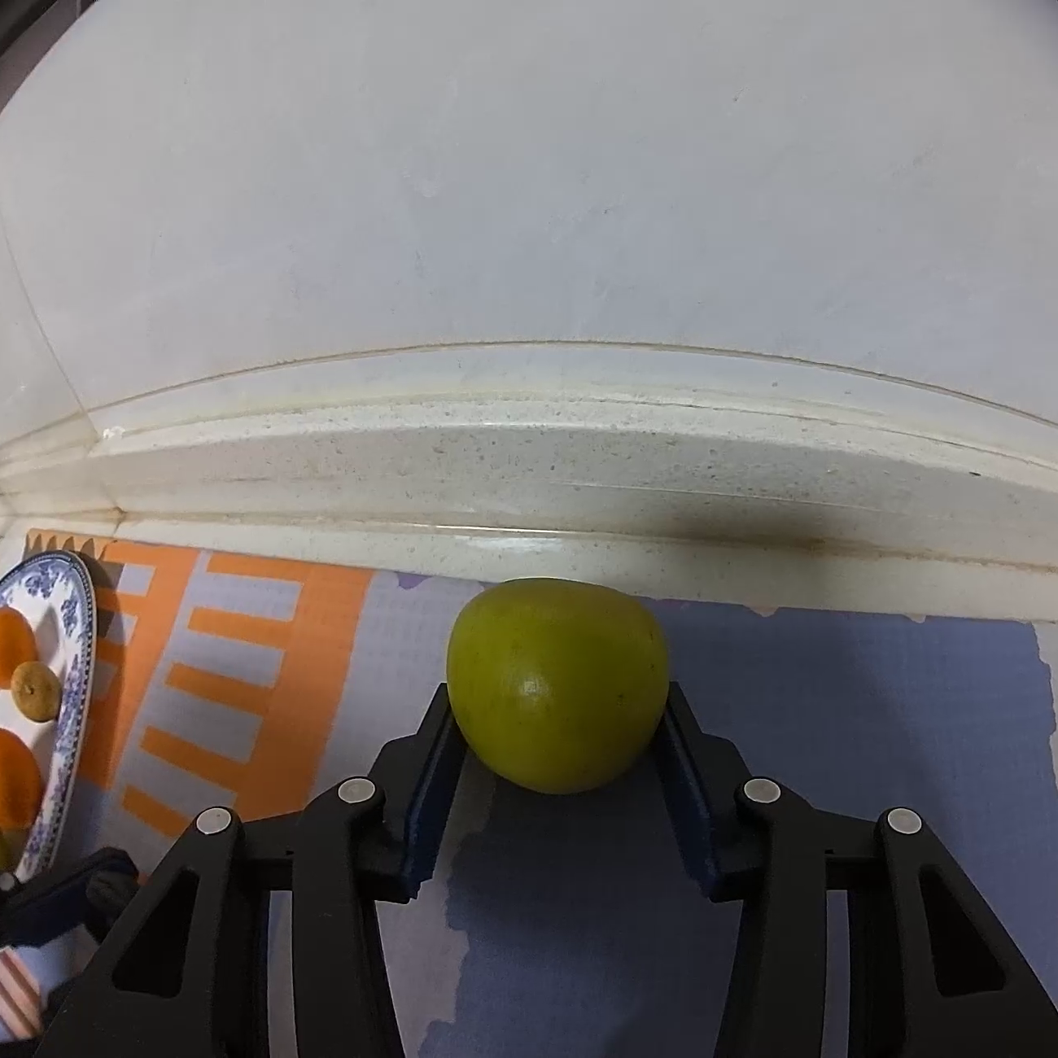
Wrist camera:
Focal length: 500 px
Q1. What's the distance to the green fruit @ <557, 670> from the camera position, in cm? Format: JSON
A1. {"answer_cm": 8.7}

Q2. Let's figure out how wide the green fruit @ <557, 670> is. Report lengths in cm. Format: JSON
A2. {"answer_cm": 4.4}

